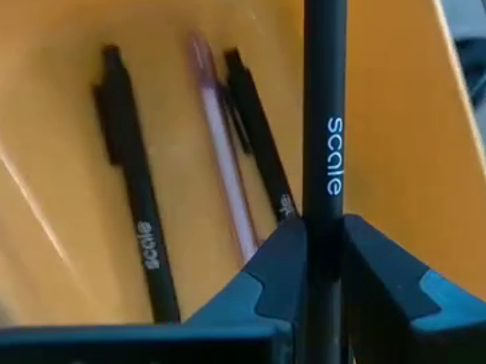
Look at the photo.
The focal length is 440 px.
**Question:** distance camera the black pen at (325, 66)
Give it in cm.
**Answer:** approximately 9.6 centimetres

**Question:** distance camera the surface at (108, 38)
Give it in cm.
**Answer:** approximately 16.6 centimetres

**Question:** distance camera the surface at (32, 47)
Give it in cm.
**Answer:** approximately 15.7 centimetres

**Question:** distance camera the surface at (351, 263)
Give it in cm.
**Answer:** approximately 8.5 centimetres

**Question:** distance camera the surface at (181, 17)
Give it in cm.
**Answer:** approximately 17.6 centimetres

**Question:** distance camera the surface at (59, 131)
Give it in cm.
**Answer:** approximately 16.3 centimetres

